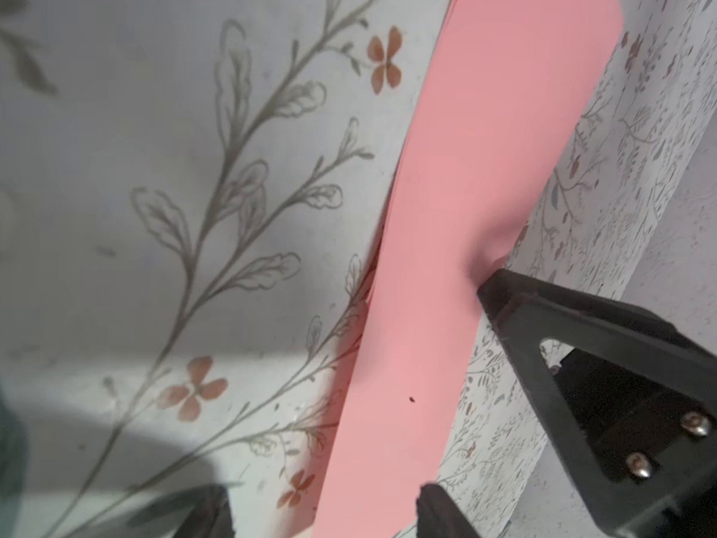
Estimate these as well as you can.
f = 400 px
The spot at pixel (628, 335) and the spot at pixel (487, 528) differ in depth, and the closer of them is the spot at pixel (628, 335).
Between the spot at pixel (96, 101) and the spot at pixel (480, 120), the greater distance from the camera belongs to the spot at pixel (480, 120).
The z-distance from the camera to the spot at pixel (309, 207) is 8.4 centimetres.
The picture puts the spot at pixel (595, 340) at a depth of 13.8 centimetres.
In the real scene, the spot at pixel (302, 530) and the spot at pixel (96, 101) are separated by 13.7 centimetres, point to point.
